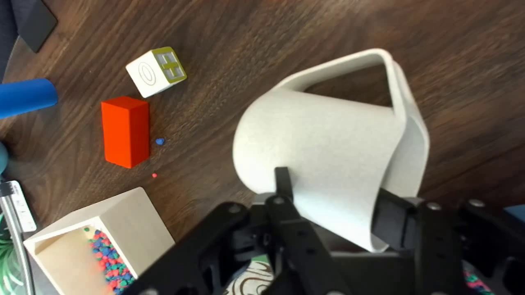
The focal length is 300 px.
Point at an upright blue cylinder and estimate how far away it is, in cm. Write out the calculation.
Pixel: (26, 98)
Edges: (24, 80), (29, 112)
Span in the image = √((29 - 24)² + (112 - 80)²) = 32 px
Actual span ≈ 3.2 cm
Distance = focal length · actual span / span in the image = 300 · 3.2 / 32 = 30.0 cm
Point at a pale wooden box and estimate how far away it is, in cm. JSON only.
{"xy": [135, 229], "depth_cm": 31.7}
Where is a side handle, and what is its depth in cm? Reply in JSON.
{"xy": [344, 67], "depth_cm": 22.4}
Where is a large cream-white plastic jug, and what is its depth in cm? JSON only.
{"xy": [323, 135], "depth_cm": 15.5}
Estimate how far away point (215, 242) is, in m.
0.101
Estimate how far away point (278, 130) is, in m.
0.171
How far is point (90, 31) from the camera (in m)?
0.288
